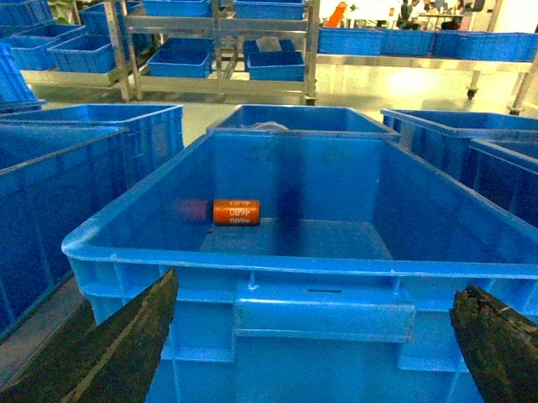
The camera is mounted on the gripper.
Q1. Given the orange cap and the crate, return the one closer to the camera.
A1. the crate

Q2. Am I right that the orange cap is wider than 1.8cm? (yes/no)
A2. yes

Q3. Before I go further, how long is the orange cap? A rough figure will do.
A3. 8cm

